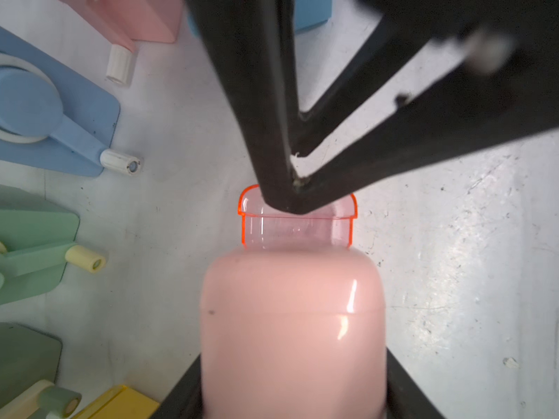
Guess how far the point at column 110, row 118 is from the lens. Measure in inches. Round it.
Answer:
6 inches
how far the point at column 73, row 281 from the point at column 397, row 280
Measure in inches. Round it.
Answer:
8 inches
Please compute the straight-line distance between the point at column 110, row 118 and the point at column 413, row 244. Measure in inches. Round it.
Answer:
8 inches
Camera-wise, the point at column 73, row 281 or the point at column 413, row 244, which is closer?
Answer:
the point at column 413, row 244
What depth would a depth sensor at the camera report for the point at column 444, row 320 in inches? Round it.
Answer:
5 inches
What depth would a depth sensor at the camera report for the point at column 397, row 280 in inches? Round it.
Answer:
5 inches
depth of the point at column 65, row 232
Measure in inches. Round it.
Answer:
6 inches
camera to the point at column 333, row 195 distance pls
Measure in inches. Round it.
Answer:
3 inches
